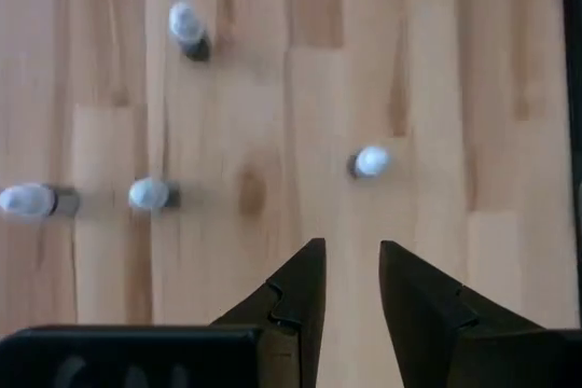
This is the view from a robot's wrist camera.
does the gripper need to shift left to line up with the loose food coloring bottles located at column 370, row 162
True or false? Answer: False.
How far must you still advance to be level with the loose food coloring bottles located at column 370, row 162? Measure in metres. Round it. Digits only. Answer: 0.11
